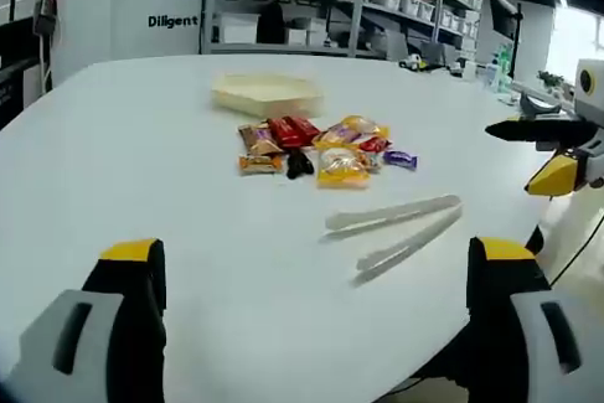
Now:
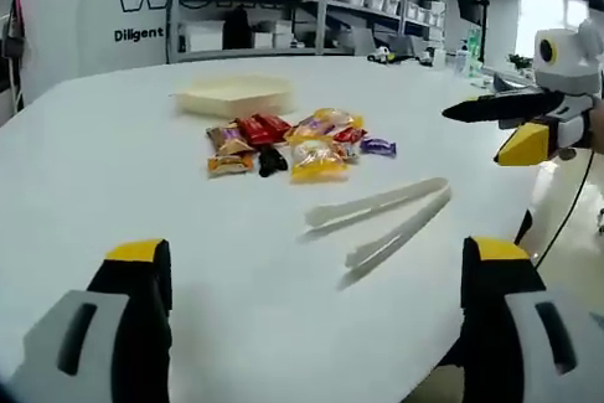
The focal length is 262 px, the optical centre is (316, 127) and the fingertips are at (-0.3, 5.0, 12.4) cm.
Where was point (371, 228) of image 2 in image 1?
[384, 237]
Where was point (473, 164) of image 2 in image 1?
[486, 184]
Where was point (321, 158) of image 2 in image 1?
[346, 166]
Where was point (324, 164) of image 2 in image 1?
[348, 172]
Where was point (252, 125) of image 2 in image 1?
[283, 127]
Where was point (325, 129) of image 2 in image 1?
[352, 137]
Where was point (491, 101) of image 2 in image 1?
[530, 123]
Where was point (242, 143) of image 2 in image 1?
[272, 144]
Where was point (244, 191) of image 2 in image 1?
[271, 192]
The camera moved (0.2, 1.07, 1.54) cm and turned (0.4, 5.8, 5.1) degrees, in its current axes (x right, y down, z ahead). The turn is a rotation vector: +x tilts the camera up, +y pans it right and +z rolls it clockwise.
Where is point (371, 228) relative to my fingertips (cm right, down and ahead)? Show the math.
Match in image 1: (384, 237)
Lens distortion: small
With the camera's turn undone = (384, 237) rotated by (-0.4, -5.8, -5.1) degrees = (366, 231)
Parallax in x = 366 - 371 = -5 px, too small to triangulate
Depth: about 17.8 cm
Right of the camera: about 4.0 cm
Down from the camera: about 7.3 cm
Offset = (right, down, depth) - fingertips = (4.0, 7.3, 17.8) - (-0.3, 5.0, 12.4) = (4.3, 2.3, 5.4) cm
Between the fingers? no
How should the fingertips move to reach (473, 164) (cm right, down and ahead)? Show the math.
Match in image 1: (486, 184)
Lens distortion: too large to triangulate
Depth: about 28.5 cm
Right of the camera: about 19.7 cm
Down from the camera: about 4.6 cm
Offset = (right, down, depth) - fingertips = (19.7, 4.6, 28.5) - (-0.3, 5.0, 12.4) = (20.0, -0.4, 16.1) cm
Between the fingers? no
